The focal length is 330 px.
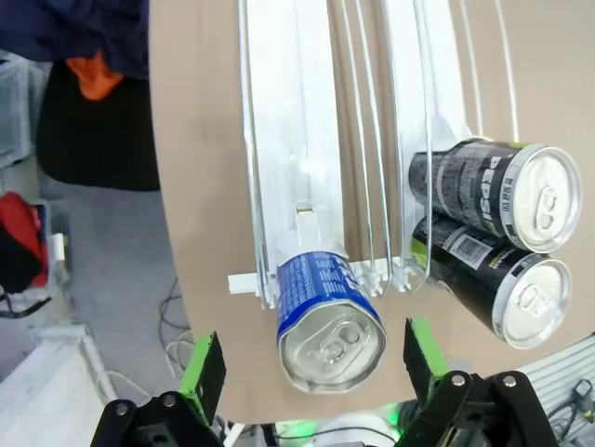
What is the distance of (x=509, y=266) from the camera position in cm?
15.5

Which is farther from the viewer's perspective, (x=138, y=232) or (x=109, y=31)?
(x=138, y=232)

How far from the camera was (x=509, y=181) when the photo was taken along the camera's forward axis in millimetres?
138

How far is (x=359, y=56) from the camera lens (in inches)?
9.76

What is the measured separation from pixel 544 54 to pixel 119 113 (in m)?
0.831

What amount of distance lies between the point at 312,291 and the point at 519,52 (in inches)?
12.55

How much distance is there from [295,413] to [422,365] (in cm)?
26.5

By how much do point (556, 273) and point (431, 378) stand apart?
0.112 metres

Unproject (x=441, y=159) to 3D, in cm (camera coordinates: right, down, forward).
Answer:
(9.4, -5.6, 21.3)

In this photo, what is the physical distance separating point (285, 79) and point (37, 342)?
1763 mm

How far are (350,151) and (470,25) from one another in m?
0.179

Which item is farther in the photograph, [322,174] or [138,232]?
[138,232]

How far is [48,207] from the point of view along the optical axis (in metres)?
0.994

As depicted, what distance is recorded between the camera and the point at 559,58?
0.841 feet

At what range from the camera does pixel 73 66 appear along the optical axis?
617 mm

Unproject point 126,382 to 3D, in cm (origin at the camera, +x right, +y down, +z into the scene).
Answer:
(-83.3, 66.1, 133.6)

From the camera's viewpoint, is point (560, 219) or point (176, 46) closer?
point (560, 219)

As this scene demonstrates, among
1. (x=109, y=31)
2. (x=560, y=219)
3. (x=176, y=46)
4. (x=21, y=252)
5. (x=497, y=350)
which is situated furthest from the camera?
(x=21, y=252)

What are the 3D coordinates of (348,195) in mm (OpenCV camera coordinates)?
(37, -38, 275)

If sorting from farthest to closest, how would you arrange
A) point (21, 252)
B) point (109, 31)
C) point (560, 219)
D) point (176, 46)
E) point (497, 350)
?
1. point (21, 252)
2. point (109, 31)
3. point (497, 350)
4. point (176, 46)
5. point (560, 219)

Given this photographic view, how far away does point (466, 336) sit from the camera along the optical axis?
32.6 cm

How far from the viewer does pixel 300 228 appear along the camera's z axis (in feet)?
0.891

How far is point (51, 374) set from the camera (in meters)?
1.012
